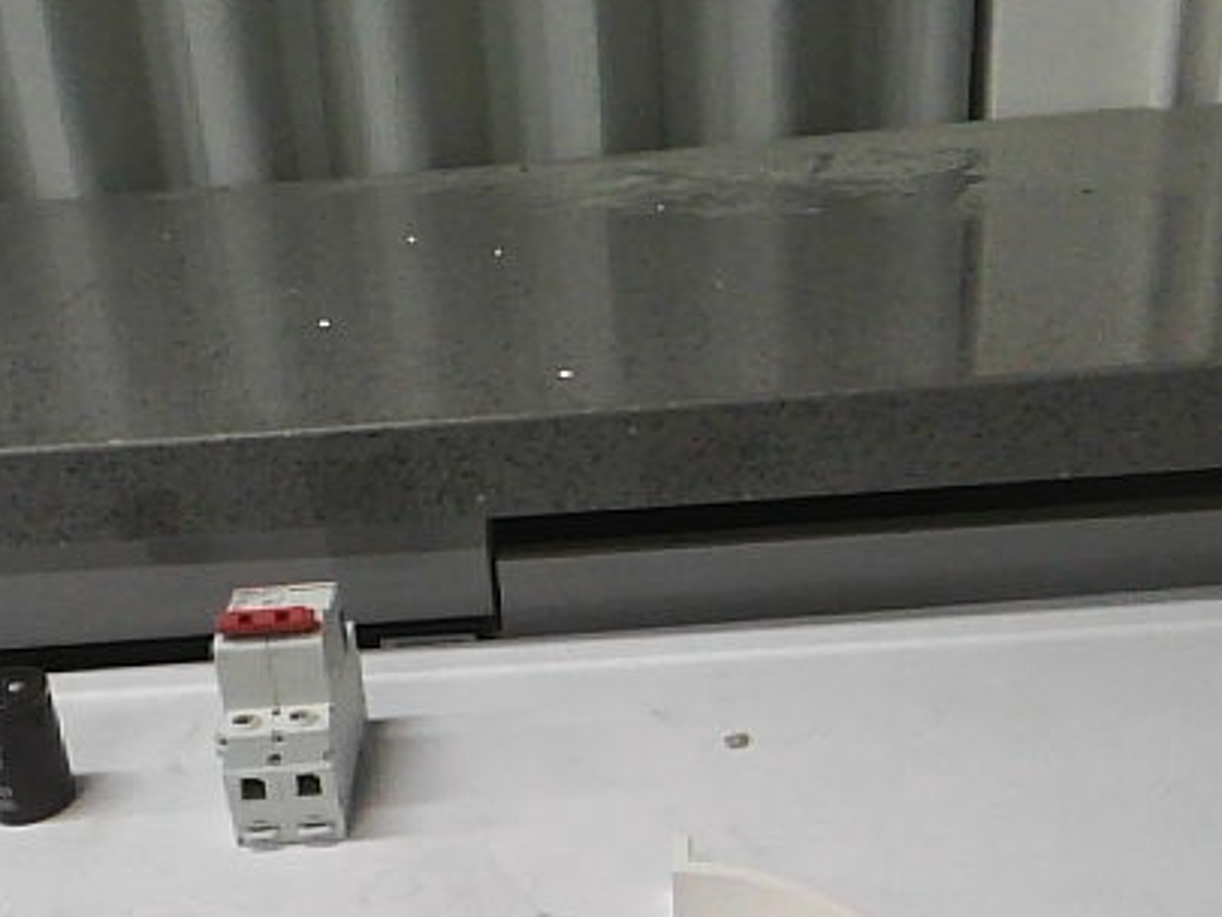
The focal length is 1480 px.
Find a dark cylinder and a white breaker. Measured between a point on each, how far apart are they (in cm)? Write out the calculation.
Dark cylinder: at (7, 710), depth: about 48.5 cm
White breaker: at (288, 647), depth: about 46.2 cm
Offset across the image: about 9.7 cm
Depth offset = 48.5 - 46.2 = 2.3 cm
Straight-line distance = sqrt(offset across the image^2 + depth offset^2) = sqrt(9.7^2 + 2.3^2) = 10.0 cm
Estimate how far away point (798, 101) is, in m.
1.072
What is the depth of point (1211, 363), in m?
0.527
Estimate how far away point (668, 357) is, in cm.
59.5
